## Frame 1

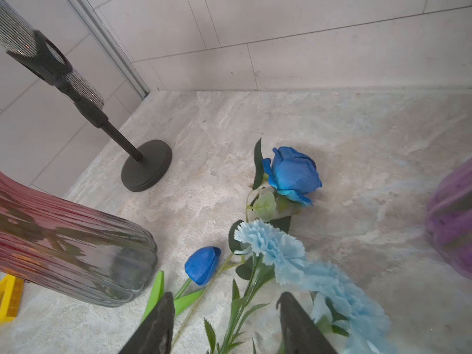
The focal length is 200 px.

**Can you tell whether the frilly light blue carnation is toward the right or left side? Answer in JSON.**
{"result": "right"}

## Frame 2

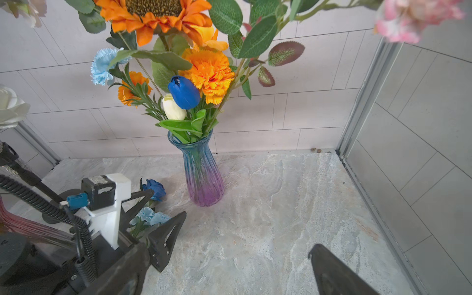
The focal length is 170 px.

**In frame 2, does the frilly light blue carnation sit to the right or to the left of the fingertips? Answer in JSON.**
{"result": "left"}

